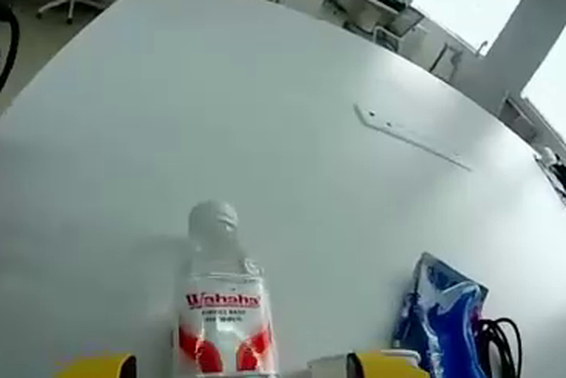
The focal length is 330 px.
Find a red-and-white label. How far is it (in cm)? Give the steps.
Location: (224, 317)
Endpoints: (179, 325), (270, 325)
Apparent size = 270 - 179 = 91 px
Actual size: about 4.4 cm
Distance from the camera = focal length * actual size / apparent size = 330 * 4.4 / 91 = 16.0 cm
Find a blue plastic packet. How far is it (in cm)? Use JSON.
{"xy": [443, 303], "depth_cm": 22.4}
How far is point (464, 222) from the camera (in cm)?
38.9
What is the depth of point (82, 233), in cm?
21.1
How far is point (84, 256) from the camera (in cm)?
20.2
